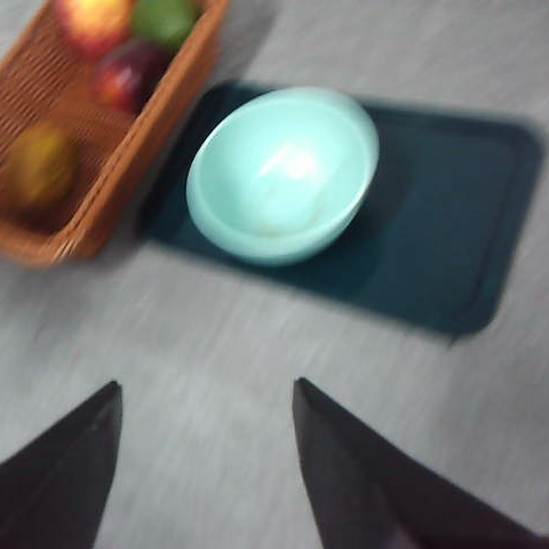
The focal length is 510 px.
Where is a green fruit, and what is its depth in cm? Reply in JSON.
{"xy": [164, 17], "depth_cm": 43.0}
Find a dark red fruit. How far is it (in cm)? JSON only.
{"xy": [126, 74], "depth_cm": 42.1}
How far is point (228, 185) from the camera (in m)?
0.380
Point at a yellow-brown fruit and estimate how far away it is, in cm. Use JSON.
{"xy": [42, 164], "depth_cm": 43.4}
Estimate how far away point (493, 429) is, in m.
0.291
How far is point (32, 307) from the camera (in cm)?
42.9
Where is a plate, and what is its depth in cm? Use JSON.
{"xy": [447, 217], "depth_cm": 34.7}
